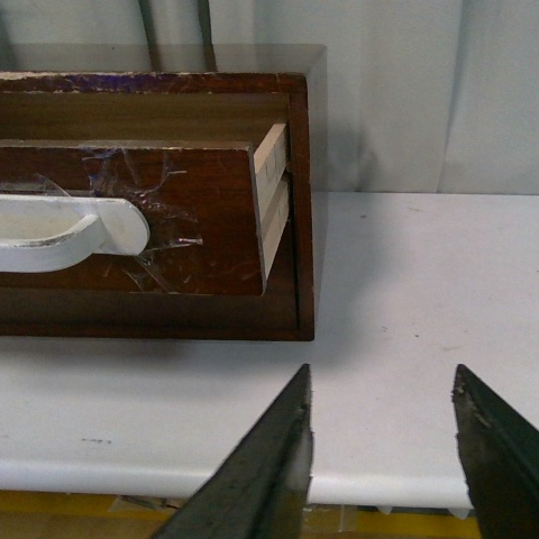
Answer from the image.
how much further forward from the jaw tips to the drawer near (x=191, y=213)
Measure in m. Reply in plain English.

Around 0.120 meters forward.

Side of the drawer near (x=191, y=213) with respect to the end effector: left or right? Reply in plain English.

Left, that's it.

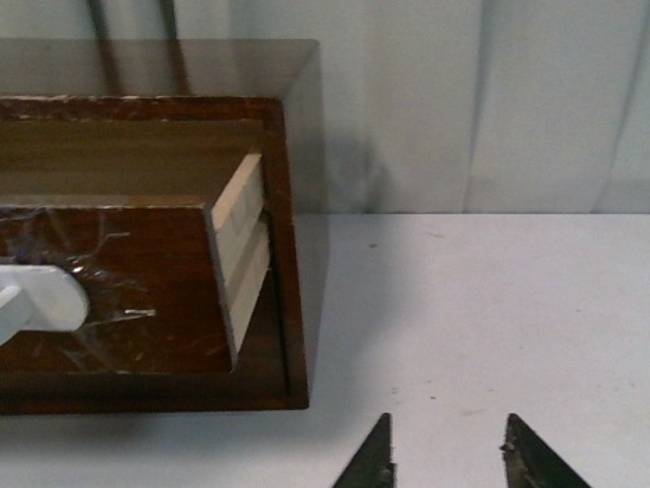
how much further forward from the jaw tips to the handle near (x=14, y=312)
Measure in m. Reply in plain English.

Around 0.100 meters forward.

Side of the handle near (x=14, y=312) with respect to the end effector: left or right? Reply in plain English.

Left, that's it.

